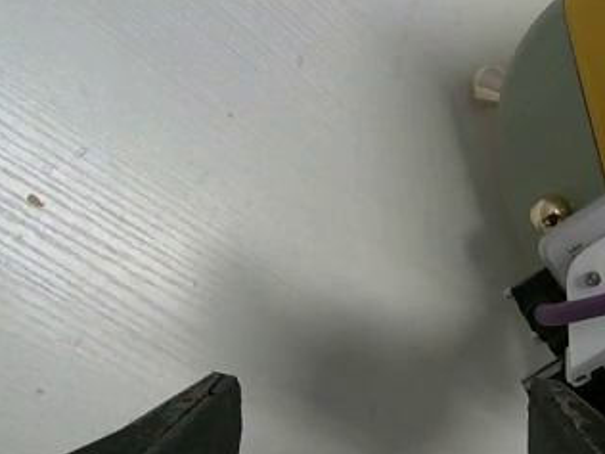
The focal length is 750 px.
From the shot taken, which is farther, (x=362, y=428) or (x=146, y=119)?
(x=362, y=428)

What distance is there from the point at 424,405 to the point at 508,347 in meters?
0.08

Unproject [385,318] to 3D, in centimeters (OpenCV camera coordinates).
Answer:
(4.7, 5.2, 41.9)

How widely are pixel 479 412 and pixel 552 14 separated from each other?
233 mm

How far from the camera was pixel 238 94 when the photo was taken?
0.39 m

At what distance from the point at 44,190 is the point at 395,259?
0.19 m

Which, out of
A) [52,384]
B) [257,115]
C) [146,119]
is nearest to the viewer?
[52,384]

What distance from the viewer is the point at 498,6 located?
49.1cm

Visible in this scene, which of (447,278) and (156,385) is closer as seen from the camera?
(156,385)

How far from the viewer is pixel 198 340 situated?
1.191ft

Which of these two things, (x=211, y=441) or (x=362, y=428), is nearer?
(x=211, y=441)

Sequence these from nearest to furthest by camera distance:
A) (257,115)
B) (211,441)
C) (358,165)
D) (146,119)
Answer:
(211,441), (146,119), (257,115), (358,165)

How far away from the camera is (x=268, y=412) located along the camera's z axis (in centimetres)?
37.7

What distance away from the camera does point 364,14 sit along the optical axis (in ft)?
1.43

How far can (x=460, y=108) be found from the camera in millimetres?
464

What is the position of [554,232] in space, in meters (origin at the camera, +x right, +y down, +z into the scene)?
(0.090, 0.002, 0.260)

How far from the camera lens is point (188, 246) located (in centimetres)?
36.7

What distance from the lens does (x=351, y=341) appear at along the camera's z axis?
0.41 meters

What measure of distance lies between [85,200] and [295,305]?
4.48 inches

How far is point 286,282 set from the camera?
1.281ft

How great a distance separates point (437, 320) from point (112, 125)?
0.21 meters

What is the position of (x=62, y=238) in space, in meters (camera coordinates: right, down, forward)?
(-0.101, 0.006, 0.339)

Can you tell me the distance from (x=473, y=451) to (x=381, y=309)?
11.1cm
